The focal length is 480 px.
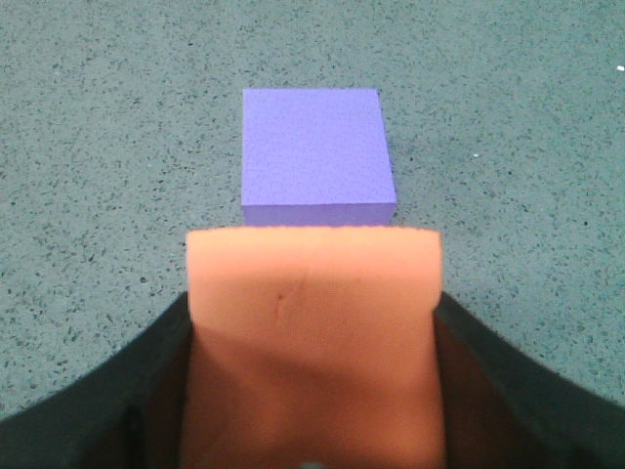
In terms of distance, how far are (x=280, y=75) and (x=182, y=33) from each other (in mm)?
74

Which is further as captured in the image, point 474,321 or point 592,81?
point 592,81

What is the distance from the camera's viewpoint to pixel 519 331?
0.223 metres

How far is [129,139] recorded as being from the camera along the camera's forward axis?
0.268 m

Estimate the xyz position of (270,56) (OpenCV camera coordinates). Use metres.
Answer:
(-0.027, -0.101, 0.309)

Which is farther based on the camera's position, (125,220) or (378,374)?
(125,220)

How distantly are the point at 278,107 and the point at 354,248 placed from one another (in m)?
0.120

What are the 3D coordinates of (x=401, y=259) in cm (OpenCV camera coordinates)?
(1.9, 1.0, 10.4)

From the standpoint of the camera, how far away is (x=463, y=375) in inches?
3.49

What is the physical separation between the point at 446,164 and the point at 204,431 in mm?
212

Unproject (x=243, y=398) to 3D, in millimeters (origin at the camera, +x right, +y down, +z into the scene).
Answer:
(-14, 38, 98)

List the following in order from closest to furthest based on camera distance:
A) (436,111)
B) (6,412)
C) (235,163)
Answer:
(6,412) < (235,163) < (436,111)

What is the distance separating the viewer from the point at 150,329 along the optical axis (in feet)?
0.314

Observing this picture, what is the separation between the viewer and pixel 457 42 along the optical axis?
326mm

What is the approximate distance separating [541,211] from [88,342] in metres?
0.233

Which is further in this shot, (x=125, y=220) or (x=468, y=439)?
(x=125, y=220)

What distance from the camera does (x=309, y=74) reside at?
11.91 inches

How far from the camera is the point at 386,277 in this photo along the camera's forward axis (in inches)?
4.04

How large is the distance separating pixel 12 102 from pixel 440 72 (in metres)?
0.258

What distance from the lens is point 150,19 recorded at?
0.321 meters

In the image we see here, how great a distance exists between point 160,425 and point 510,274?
0.652 feet

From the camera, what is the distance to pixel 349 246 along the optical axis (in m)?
0.103

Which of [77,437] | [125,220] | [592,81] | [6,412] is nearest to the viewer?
[77,437]
